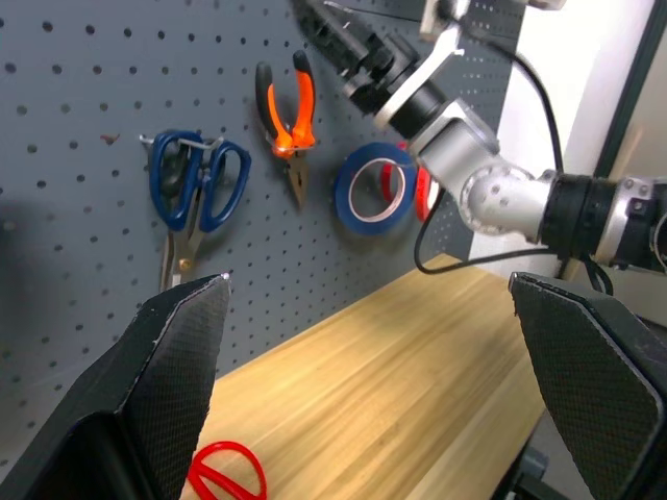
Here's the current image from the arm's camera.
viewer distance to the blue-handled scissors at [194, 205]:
0.323 m
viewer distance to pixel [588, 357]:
0.072 m
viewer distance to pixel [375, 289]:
0.649 m
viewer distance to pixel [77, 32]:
0.254 m
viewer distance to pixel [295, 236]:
0.471 m
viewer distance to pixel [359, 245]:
0.571 m
